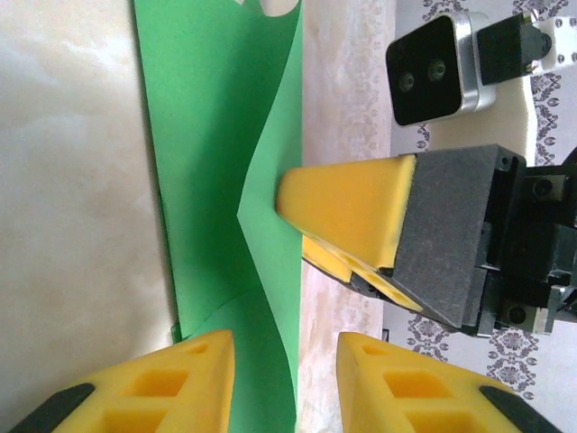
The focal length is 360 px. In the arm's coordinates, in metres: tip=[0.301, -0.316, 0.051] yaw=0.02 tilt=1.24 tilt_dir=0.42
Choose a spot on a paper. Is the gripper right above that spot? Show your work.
Paper: at (217, 135)
Going straight down, the gripper lands at: (180, 330)
Error right in the picture ≈ 0.015 m
Error up in the picture ≈ 0.060 m
Picture right, in the arm's axes = (cos(yaw), sin(yaw)) = (cos(0.02), sin(0.02)) = (1.000, 0.020)
Picture up, in the arm's axes = (-sin(yaw), cos(yaw)) = (-0.020, 1.000)
Move = error right × picture right + error up × picture up = 0.015 × (1.000, 0.020) + 0.060 × (-0.020, 1.000) = (0.014, 0.060) m
New position = tip + move = (0.301, -0.316) + (0.014, 0.060) = (0.315, -0.256) m
Distance to move = √(0.014² + 0.060²) = 0.062 m
Lined up (within 0.02 m)? 0.062 ≥ 0.02, so no
